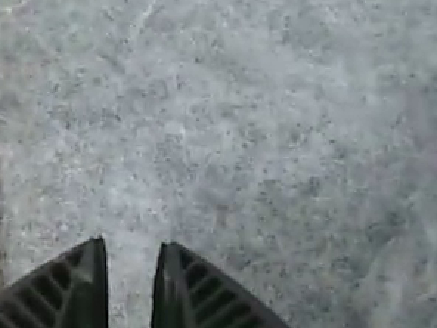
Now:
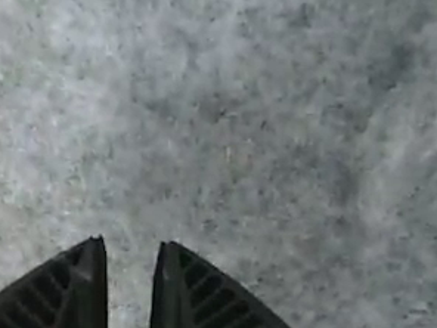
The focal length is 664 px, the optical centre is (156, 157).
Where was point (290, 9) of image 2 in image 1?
[300, 181]
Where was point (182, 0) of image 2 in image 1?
[214, 173]
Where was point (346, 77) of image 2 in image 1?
[349, 236]
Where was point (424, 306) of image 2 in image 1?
out of view
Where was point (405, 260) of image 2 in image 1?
out of view
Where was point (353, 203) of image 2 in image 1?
out of view
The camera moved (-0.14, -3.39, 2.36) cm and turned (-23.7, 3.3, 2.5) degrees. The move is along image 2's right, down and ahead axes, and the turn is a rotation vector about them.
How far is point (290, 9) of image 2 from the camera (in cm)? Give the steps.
Match in image 1: (300, 181)
Lens distortion: small
Without the rotation = (300, 181) rotated by (23.7, -3.3, -2.5) degrees = (264, -111)
Shift in y = -111 − 9 = -120 px
Pixels from centre = -111 − 157 = -268 px
Depth = (focal length × move down − pixels from centre × move ahead) ÷ shift = (664 × (-3.39) − (-268) × 2.36) ÷ (-120) = (-2250.96 − (-632.48)) ÷ (-120) = -1618.48 ÷ (-120) = 13.5 cm
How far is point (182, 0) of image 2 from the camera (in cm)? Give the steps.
Match in image 1: (214, 173)
Lens distortion: small
Without the rotation = (214, 173) rotated by (23.7, -3.3, -2.5) degrees = (172, -117)
Shift in y = -117 − 0 = -117 px
Pixels from centre = -117 − 157 = -274 px
Depth = (focal length × move down − pixels from centre × move ahead) ÷ shift = (664 × (-3.39) − (-274) × 2.36) ÷ (-117) = (-2250.96 − (-646.64)) ÷ (-117) = -1604.32 ÷ (-117) = 13.7 cm
